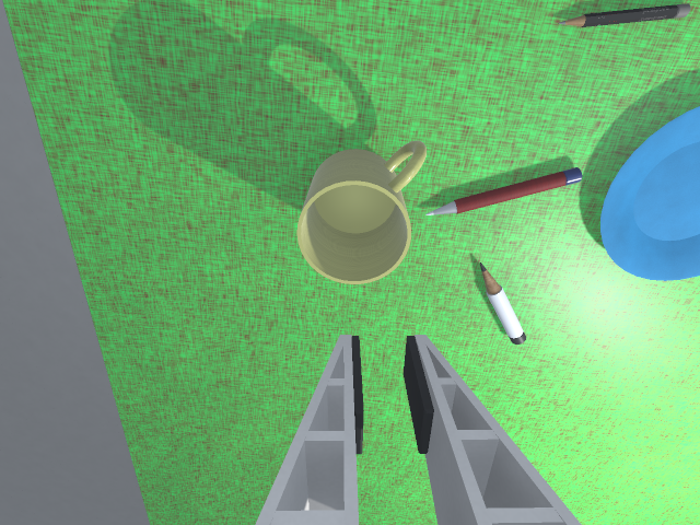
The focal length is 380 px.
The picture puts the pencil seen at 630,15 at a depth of 29 centimetres.
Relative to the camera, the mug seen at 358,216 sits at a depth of 38 centimetres.
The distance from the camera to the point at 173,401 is 52 centimetres.
